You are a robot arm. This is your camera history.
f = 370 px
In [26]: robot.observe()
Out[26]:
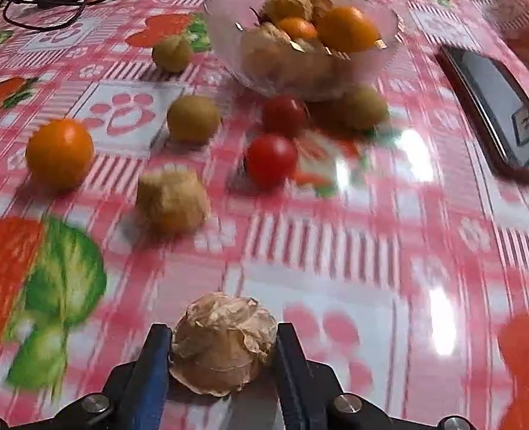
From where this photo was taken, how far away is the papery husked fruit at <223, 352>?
4.1 inches

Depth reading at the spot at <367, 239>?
6.1 inches

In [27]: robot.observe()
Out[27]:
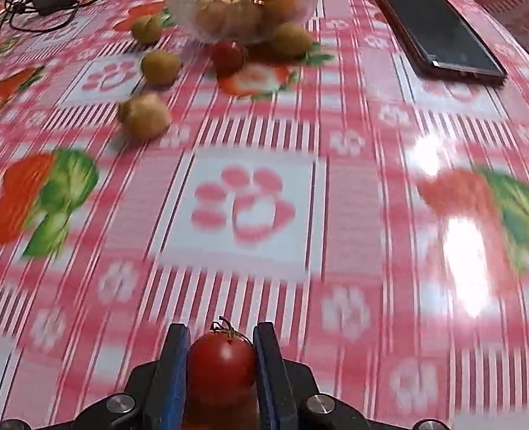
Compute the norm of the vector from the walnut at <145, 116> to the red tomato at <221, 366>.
5.6 inches

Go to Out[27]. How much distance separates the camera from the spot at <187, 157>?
7.5 inches

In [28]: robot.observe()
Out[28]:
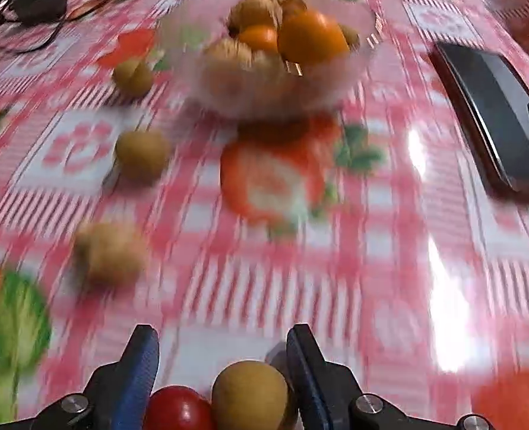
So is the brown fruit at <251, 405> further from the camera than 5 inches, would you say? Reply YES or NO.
NO

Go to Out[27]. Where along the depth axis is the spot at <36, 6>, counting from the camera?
15.2 inches

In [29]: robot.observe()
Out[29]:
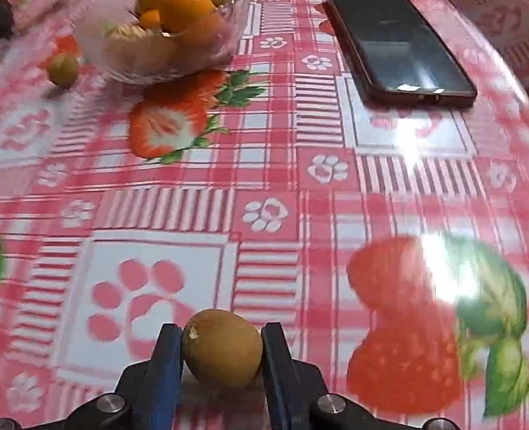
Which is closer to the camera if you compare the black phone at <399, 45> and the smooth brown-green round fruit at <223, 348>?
The smooth brown-green round fruit

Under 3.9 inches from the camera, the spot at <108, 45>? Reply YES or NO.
NO

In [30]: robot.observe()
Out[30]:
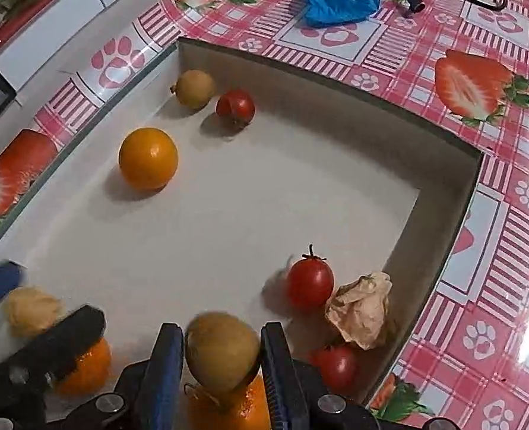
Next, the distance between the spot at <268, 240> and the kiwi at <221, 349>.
3.4 inches

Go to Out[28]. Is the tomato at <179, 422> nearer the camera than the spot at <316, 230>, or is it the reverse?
The tomato at <179, 422>

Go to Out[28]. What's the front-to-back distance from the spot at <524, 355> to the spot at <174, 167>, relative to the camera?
2.4 inches

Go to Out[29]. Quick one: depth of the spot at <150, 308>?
5.5 inches

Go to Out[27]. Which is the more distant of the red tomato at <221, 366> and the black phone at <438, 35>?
The black phone

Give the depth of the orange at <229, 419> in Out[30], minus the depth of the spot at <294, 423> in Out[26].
1.7 inches

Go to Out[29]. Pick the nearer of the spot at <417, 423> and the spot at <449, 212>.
The spot at <417, 423>

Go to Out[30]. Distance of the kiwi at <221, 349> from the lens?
4.0 inches

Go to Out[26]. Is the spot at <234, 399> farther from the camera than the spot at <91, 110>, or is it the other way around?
The spot at <91, 110>

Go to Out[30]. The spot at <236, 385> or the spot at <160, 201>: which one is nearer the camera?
The spot at <236, 385>

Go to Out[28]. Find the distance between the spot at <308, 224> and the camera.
6.1 inches

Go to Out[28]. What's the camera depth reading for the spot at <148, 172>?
6.4 inches

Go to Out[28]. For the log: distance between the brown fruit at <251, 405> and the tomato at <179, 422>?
0.8 inches

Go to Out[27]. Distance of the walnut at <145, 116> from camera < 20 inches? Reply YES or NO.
YES

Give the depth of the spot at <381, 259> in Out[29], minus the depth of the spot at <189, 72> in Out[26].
-3.3 inches

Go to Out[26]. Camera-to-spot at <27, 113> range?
8.0 inches

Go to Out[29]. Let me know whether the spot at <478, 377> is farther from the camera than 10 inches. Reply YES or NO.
NO

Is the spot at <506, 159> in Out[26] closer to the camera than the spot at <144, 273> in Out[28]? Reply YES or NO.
NO

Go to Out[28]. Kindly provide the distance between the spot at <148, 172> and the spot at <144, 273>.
1.9 inches

